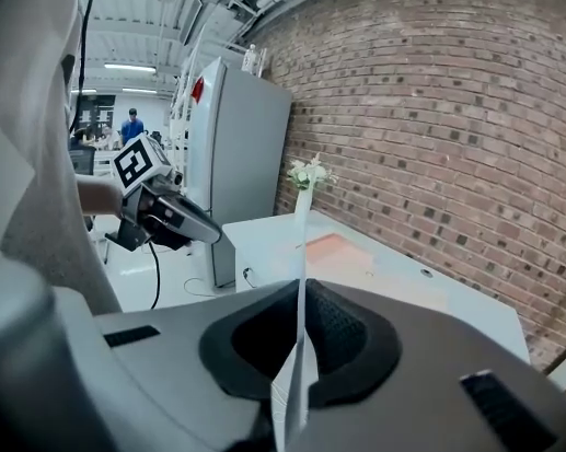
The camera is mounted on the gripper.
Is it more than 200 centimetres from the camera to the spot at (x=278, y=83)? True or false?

false

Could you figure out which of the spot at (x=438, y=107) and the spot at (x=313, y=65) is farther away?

the spot at (x=313, y=65)

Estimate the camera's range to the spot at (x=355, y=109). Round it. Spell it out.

seventy-one centimetres

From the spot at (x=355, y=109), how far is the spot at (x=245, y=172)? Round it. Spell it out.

seventy-six centimetres

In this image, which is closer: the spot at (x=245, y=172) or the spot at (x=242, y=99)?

the spot at (x=242, y=99)

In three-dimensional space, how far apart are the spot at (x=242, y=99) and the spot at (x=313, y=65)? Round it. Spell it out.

sixty centimetres

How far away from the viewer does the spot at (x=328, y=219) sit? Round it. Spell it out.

ninety-seven centimetres

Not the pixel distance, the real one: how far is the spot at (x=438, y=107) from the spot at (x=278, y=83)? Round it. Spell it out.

one hundred twenty-six centimetres

